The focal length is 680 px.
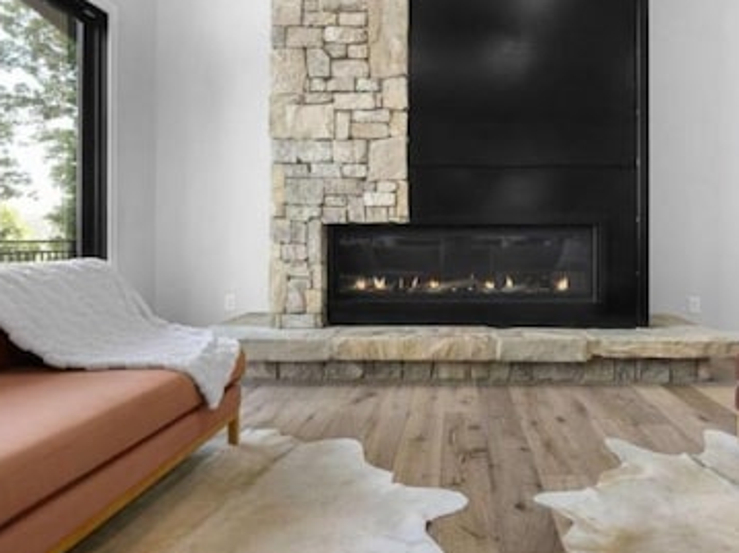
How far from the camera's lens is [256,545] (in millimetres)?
1911

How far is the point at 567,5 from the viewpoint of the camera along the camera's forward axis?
3873 millimetres

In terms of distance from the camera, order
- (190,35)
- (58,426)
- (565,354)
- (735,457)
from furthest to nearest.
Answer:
(190,35) > (565,354) > (735,457) > (58,426)

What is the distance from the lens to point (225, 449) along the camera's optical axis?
279 cm

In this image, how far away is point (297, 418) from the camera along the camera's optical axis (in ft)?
10.6

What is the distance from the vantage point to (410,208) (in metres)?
4.11

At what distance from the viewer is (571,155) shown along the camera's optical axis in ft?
12.9

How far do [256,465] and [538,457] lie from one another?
3.38ft

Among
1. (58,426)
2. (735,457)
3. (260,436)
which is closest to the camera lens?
(58,426)

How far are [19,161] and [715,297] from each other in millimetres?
4292

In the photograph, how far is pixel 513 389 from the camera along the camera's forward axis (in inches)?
144

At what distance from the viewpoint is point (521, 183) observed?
13.1 feet

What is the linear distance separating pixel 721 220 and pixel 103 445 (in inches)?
160

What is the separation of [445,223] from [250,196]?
1.46 meters

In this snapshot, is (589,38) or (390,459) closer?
(390,459)

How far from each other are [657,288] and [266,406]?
2719mm

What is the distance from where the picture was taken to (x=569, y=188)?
156 inches

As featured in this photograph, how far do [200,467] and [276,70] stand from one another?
98.7 inches

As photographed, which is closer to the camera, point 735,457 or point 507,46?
point 735,457

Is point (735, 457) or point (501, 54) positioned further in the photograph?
point (501, 54)

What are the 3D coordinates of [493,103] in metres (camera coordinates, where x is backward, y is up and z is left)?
(-3.98, 1.04, -0.75)

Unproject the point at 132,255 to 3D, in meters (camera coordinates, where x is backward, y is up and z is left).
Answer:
(-4.66, 0.15, 1.51)

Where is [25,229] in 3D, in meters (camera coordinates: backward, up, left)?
(-3.86, 0.26, 1.80)
